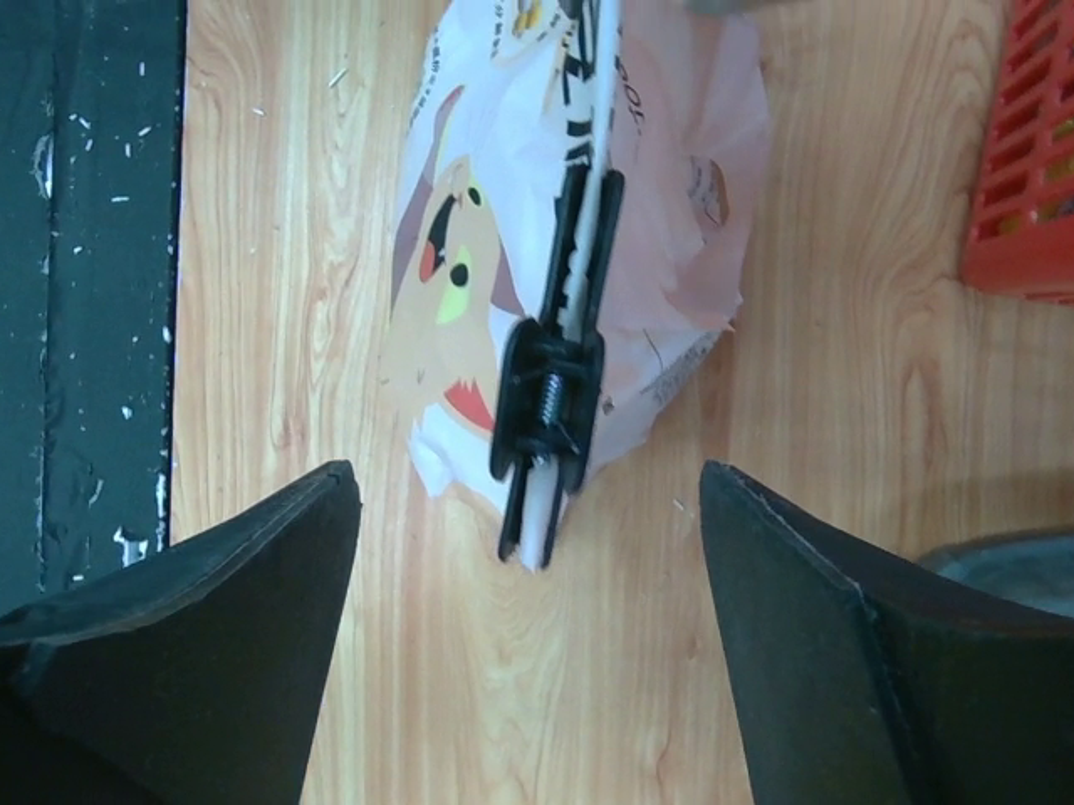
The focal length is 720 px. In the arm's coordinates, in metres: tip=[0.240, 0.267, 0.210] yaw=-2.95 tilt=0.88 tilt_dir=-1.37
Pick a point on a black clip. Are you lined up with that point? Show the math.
Black clip: at (552, 369)
Going straight down, the gripper lands at: (508, 469)
Offset right in the picture ≈ 0.012 m
Offset up in the picture ≈ 0.025 m
Picture right, in the arm's axes = (cos(yaw), sin(yaw)) = (cos(-2.95), sin(-2.95)) = (-0.982, -0.190)
Picture up, in the arm's axes = (-sin(yaw), cos(yaw)) = (0.190, -0.982)
Move = offset right × picture right + offset up × picture up = 0.012 × (-0.982, -0.190) + 0.025 × (0.190, -0.982) = (-0.007, -0.027) m
New position = tip + move = (0.240, 0.267) + (-0.007, -0.027) = (0.233, 0.240) m
Distance to move = √((-0.007)² + (-0.027)²) = 0.028 m
Lined up (within 0.02 m)? 0.028 ≥ 0.02, so no
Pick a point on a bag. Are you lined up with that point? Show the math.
Bag: at (492, 138)
Going straight down, the gripper lands at: (508, 469)
Offset right in the picture ≈ -0.005 m
Offset up in the picture ≈ 0.094 m
Picture right, in the arm's axes = (cos(yaw), sin(yaw)) = (cos(-2.95), sin(-2.95)) = (-0.982, -0.190)
Picture up, in the arm's axes = (-sin(yaw), cos(yaw)) = (0.190, -0.982)
Move = offset right × picture right + offset up × picture up = -0.005 × (-0.982, -0.190) + 0.094 × (0.190, -0.982) = (0.023, -0.091) m
New position = tip + move = (0.240, 0.267) + (0.023, -0.091) = (0.263, 0.176) m
Distance to move = √(0.023² + (-0.091)²) = 0.094 m
Lined up (within 0.02 m)? 0.094 ≥ 0.02, so no
